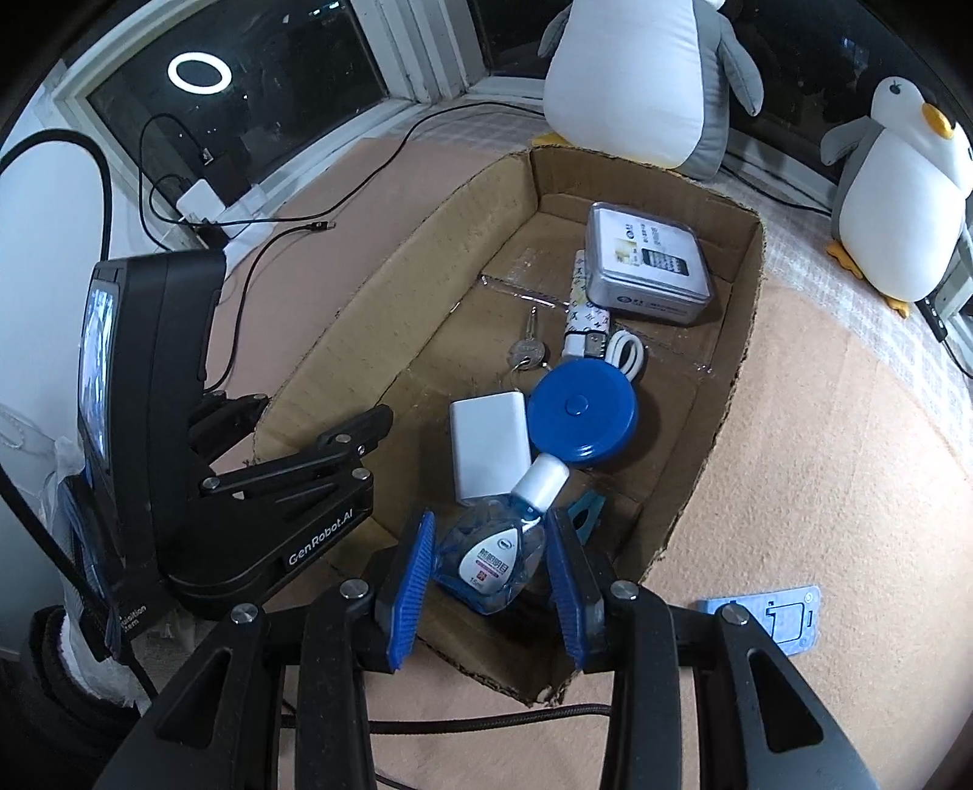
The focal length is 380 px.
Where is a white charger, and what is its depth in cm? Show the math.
Location: (491, 445)
Endpoints: (452, 452), (529, 444)
Span in the image = sqrt((529 - 452)^2 + (452 - 444)^2) = 77 px
Real span: about 3.4 cm
Distance from the camera = focal length * real span / span in the image = 380 * 3.4 / 77 = 16.8 cm
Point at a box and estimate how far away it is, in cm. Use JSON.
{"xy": [646, 264], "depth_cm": 17.4}
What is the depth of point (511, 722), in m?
0.14
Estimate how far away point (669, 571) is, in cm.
15.6
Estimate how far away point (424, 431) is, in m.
0.20
